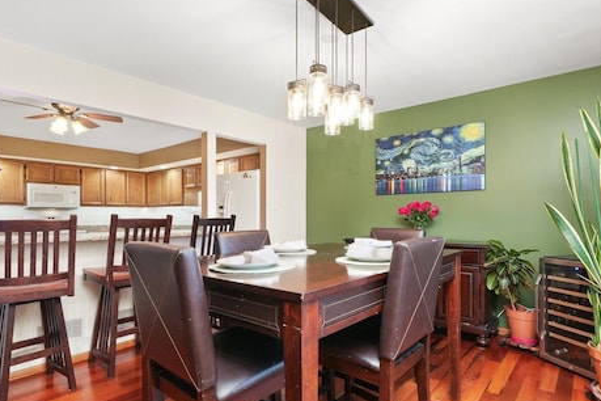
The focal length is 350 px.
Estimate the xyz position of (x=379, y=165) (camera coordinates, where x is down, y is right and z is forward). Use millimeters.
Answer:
(-382, 895, 3964)

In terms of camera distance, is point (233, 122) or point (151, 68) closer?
point (151, 68)

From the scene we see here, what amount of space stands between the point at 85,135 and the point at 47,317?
136 inches

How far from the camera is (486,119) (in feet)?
10.7

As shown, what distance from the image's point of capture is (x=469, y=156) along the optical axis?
10.9 ft

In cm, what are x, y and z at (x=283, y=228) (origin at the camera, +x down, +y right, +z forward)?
(37, -21, 439)

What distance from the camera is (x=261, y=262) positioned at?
1413 millimetres

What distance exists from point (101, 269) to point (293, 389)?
87.1 inches

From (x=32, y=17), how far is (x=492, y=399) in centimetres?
353

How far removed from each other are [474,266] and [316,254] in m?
1.59

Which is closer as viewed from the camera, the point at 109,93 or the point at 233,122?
the point at 109,93

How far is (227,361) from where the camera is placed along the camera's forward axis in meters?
1.21

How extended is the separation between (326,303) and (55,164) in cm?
576

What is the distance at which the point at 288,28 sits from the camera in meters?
2.31

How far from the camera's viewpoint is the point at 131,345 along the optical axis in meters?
2.84

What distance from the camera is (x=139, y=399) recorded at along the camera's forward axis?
2021 mm

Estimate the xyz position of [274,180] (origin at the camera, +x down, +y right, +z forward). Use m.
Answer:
(-0.23, -0.32, 4.29)

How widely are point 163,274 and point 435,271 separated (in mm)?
1080

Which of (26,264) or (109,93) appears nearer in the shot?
(26,264)

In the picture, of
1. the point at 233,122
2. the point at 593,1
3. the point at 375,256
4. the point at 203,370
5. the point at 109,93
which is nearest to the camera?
the point at 203,370

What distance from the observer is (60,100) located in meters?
2.61

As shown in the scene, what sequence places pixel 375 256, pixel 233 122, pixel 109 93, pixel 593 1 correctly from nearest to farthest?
pixel 375 256, pixel 593 1, pixel 109 93, pixel 233 122

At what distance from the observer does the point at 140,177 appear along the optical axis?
6375 mm
